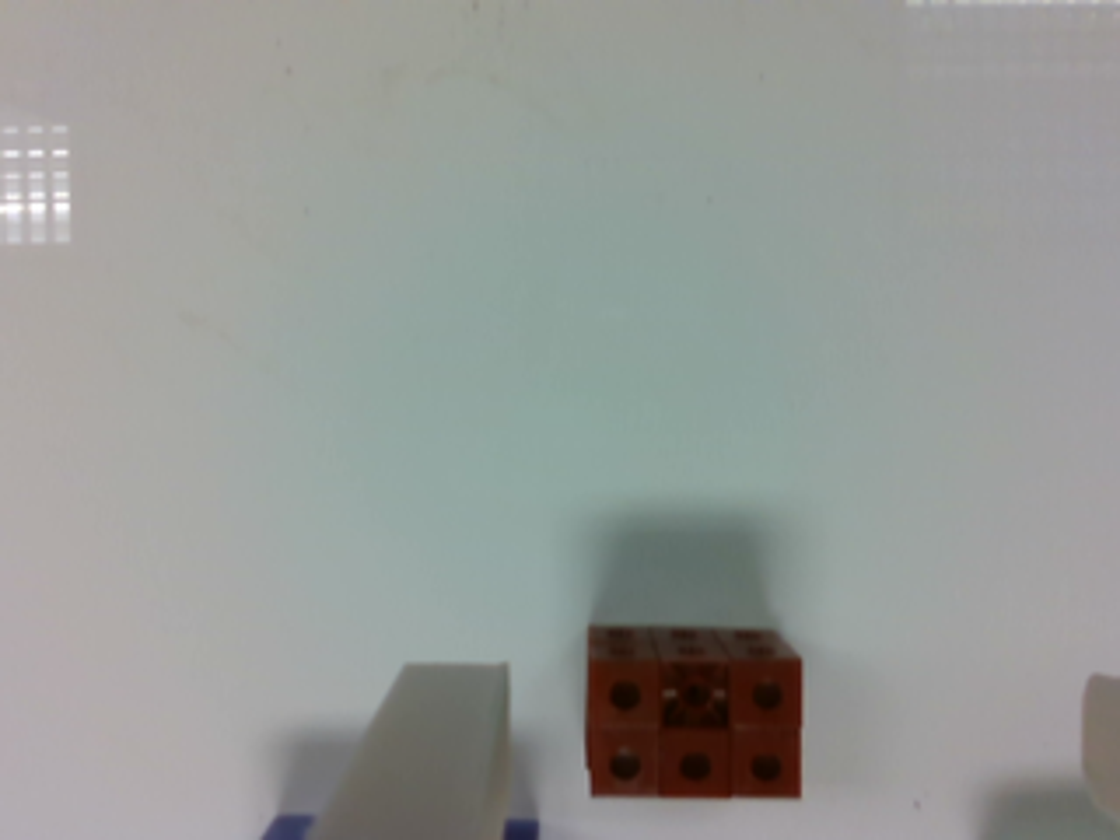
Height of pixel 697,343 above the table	0 cm
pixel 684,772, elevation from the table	4 cm
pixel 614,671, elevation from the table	4 cm
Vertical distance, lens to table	32 cm
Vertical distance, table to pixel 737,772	4 cm
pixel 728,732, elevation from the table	4 cm
